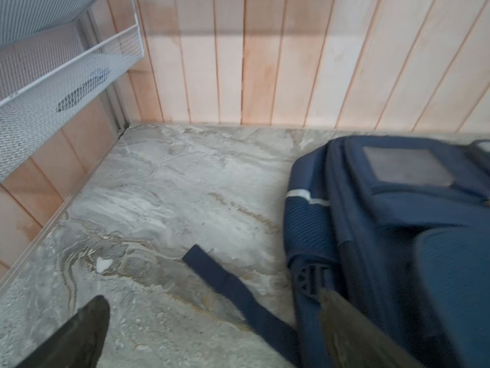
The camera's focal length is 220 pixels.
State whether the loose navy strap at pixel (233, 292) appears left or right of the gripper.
I'd say right.

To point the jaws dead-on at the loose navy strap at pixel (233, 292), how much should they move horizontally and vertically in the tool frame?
It's 0.021 meters to the right and 0.117 meters down in the gripper's frame.

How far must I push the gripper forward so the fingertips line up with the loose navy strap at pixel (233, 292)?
0.095 meters along the approach axis.

